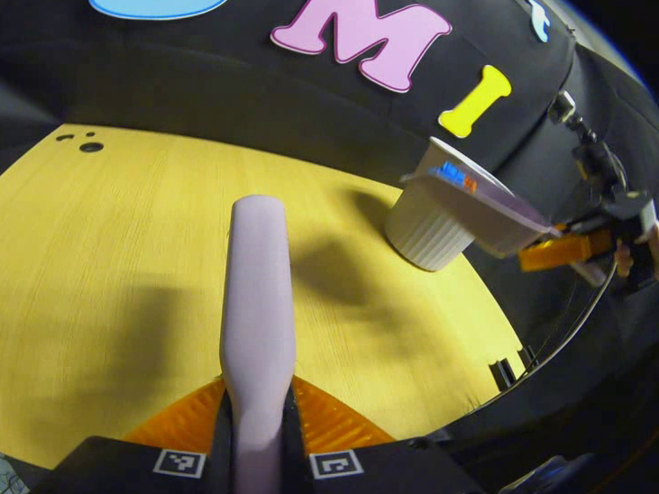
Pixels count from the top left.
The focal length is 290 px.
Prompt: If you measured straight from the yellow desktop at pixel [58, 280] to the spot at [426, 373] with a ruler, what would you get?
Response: 49.1 centimetres

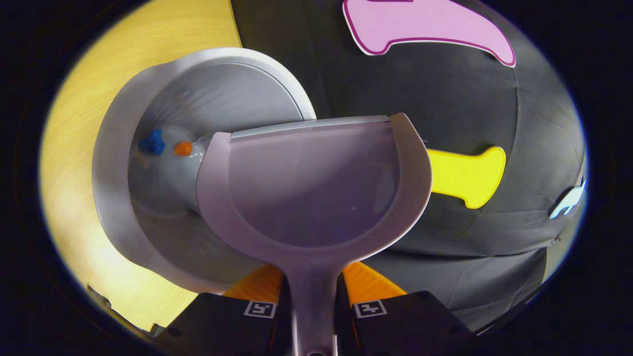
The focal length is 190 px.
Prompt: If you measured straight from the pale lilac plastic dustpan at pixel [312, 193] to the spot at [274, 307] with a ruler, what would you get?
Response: 11.1 centimetres

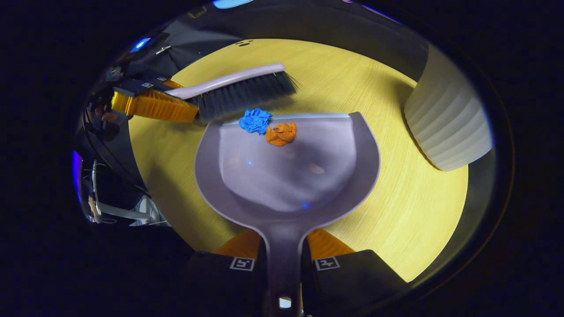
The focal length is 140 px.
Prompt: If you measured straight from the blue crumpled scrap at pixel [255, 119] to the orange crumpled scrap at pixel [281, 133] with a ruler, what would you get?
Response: 4.1 centimetres

